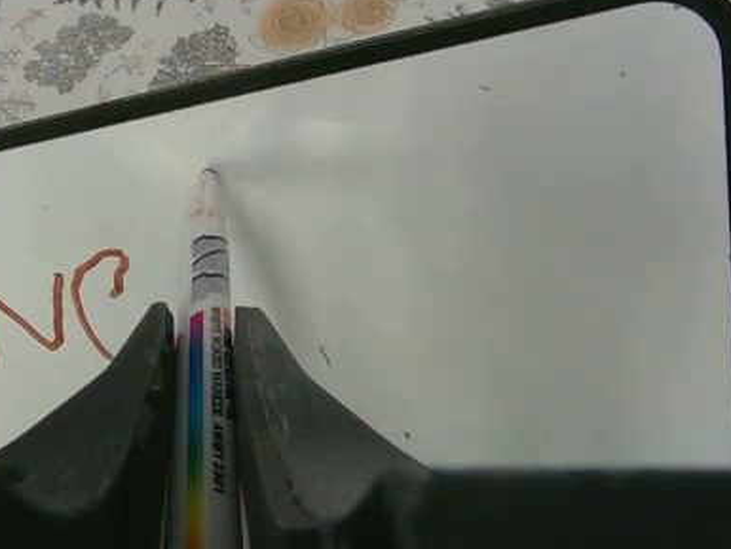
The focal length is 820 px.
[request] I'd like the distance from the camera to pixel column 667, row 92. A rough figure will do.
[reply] 20 centimeters
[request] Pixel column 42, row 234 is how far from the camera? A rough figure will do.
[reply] 22 centimeters
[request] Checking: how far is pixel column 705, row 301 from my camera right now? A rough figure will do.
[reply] 23 centimeters
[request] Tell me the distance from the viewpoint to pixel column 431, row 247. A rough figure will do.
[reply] 23 centimeters
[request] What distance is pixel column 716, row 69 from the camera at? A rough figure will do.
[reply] 20 centimeters
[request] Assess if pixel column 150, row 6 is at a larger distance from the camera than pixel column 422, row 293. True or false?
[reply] true
